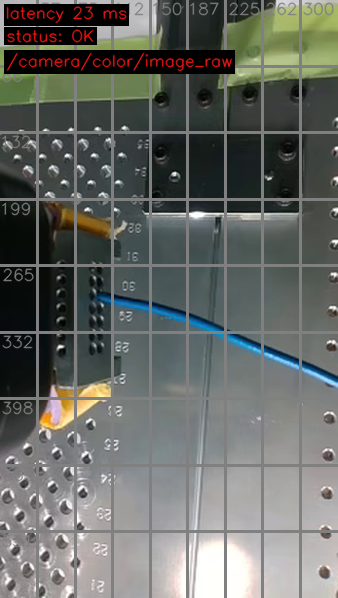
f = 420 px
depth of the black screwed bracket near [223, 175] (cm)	27.3
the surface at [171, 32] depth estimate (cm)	30.7
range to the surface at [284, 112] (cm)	27.5
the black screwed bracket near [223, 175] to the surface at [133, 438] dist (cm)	17.5
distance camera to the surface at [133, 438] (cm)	26.0
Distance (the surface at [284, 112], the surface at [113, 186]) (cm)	12.2
